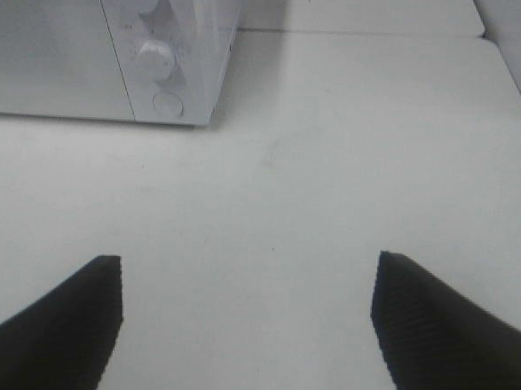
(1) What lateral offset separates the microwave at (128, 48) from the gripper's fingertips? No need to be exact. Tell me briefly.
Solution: My estimate is 5 in to the left.
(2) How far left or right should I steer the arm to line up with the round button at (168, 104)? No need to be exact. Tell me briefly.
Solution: Maybe 3 in to the left.
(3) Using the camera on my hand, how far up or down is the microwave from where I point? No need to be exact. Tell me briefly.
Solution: I'd say 1 in up.
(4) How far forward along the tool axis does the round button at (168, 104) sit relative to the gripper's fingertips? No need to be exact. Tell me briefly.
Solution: Looks like 16 in.
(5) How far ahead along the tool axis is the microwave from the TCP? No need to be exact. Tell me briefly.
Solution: Roughly 15 in.
